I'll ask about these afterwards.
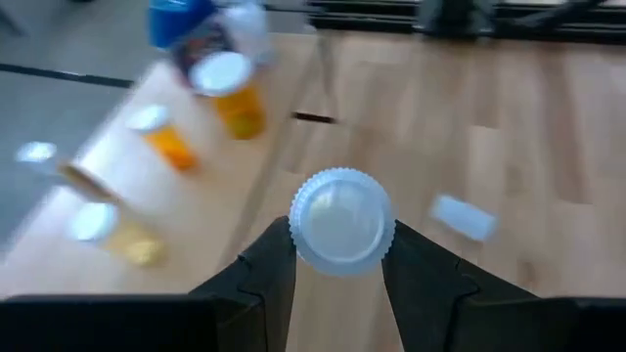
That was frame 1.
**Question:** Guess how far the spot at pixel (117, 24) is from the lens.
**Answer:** 245.9 centimeters

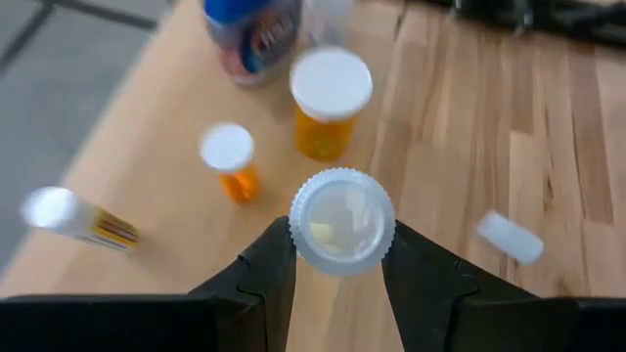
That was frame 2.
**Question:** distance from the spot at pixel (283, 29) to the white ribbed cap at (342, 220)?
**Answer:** 17.4 centimeters

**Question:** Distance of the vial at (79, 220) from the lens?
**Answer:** 14.3 centimeters

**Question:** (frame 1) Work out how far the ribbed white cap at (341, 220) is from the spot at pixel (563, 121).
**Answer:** 48.9 centimeters

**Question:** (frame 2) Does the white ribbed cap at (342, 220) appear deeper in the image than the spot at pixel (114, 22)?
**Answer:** nope

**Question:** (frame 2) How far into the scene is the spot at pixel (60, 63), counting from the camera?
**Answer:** 142.3 centimeters

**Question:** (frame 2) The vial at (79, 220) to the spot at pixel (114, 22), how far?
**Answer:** 182.4 centimeters

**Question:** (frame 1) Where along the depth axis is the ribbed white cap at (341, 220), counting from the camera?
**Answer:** 9.1 centimeters

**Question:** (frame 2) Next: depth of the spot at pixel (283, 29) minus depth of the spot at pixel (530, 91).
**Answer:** -23.8 centimeters

